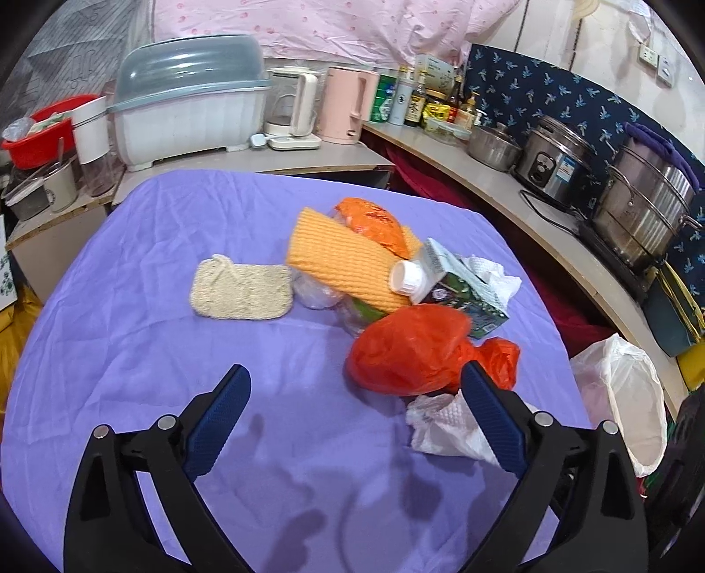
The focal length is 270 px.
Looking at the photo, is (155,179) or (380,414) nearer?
(380,414)

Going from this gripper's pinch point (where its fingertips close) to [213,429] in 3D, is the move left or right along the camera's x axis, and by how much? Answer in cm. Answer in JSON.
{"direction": "left", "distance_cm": 4.6}

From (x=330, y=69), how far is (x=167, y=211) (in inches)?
24.63

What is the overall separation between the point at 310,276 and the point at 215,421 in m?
0.14

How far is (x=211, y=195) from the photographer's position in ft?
1.15

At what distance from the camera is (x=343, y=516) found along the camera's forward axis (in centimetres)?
13.2

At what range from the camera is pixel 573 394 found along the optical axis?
240mm

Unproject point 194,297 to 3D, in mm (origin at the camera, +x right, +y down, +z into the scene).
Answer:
(-144, 10, 214)

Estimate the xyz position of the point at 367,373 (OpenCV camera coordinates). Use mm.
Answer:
(9, 57, 172)

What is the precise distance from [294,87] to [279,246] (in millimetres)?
533

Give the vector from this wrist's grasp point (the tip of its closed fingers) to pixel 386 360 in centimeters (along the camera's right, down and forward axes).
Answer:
(2.0, 1.0, 2.7)

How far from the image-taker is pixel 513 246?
58.7 centimetres

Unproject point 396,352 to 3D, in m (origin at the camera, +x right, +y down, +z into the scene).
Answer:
(0.025, 0.038, 0.152)

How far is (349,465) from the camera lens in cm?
15.9

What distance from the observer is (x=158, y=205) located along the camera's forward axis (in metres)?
0.31

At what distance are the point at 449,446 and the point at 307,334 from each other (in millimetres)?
147

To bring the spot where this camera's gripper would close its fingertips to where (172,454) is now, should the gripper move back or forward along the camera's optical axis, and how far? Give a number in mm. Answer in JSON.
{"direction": "back", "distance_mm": 80}

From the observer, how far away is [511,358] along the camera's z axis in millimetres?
195

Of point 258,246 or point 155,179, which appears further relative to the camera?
point 155,179

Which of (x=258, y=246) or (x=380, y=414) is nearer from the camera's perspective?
(x=380, y=414)

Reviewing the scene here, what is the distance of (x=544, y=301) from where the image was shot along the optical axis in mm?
509

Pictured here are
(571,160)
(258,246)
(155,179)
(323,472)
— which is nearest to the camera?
(323,472)

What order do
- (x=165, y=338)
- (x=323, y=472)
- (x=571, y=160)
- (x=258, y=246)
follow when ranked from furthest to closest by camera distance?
(x=571, y=160) > (x=258, y=246) > (x=165, y=338) > (x=323, y=472)

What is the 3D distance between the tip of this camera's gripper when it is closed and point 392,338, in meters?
0.04

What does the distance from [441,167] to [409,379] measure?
605mm

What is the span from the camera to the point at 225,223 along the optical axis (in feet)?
1.03

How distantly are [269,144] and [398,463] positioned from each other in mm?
706
